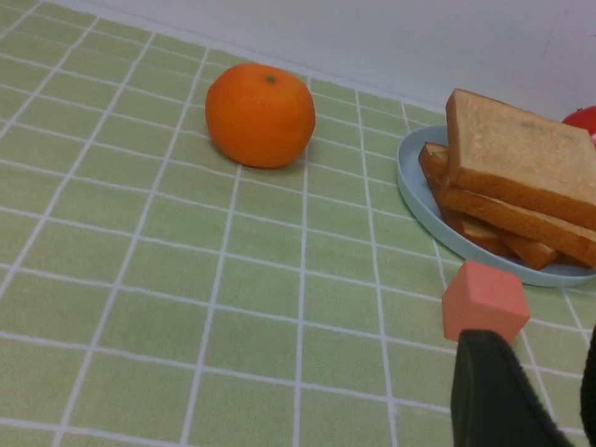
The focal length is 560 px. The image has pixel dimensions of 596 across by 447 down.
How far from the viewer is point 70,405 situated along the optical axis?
0.735 ft

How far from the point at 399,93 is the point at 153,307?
14.87 inches

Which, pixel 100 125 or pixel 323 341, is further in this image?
pixel 100 125

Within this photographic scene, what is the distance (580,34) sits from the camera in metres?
0.519

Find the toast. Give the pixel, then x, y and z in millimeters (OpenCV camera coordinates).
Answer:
[524, 167], at (149, -37, 363)

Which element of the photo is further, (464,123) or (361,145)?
(361,145)

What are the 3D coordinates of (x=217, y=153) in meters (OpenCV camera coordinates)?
(-0.056, -0.050, 0.398)

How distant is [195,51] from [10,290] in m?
0.315

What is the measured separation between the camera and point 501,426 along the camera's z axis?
0.247 ft

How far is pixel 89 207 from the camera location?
0.320 metres

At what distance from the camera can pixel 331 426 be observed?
24.5 centimetres

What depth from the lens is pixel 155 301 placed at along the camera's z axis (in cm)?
27.8

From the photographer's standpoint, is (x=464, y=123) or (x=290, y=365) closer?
(x=290, y=365)

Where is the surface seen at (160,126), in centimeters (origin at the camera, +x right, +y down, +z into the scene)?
(-9.7, -6.8, 40.5)

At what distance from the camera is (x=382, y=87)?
56.0 cm

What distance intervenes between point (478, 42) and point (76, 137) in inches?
14.55

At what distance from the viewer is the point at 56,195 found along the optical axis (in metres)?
0.320

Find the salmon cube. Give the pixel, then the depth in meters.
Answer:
(483, 302), 0.291 meters

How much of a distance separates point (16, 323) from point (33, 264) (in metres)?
0.038
